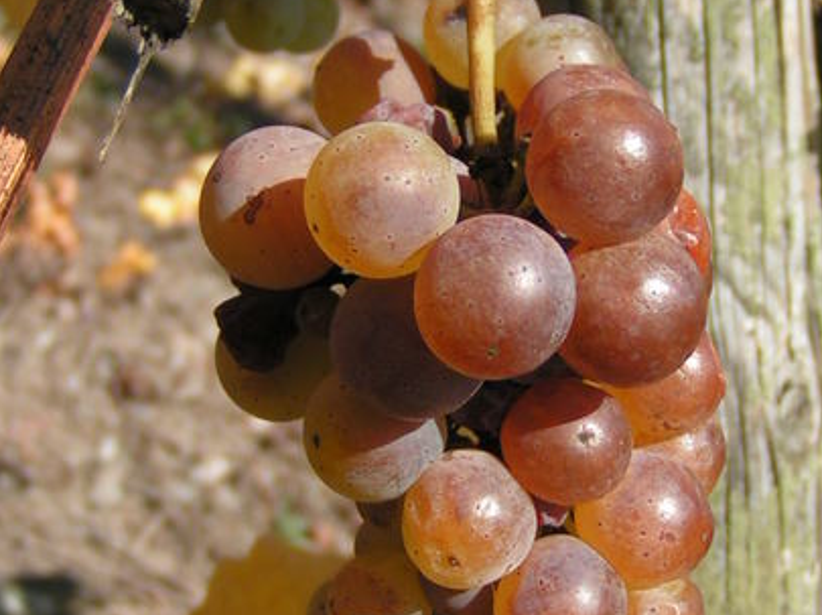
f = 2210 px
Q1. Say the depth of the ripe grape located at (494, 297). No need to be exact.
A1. Around 19 cm.

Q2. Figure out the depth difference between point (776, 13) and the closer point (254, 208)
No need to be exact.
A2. Around 6 cm deeper.

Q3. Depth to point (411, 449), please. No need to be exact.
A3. Roughly 21 cm from the viewpoint.

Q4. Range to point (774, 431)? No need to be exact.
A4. The camera is 28 cm from point (774, 431).

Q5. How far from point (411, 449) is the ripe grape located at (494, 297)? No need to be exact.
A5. 2 cm

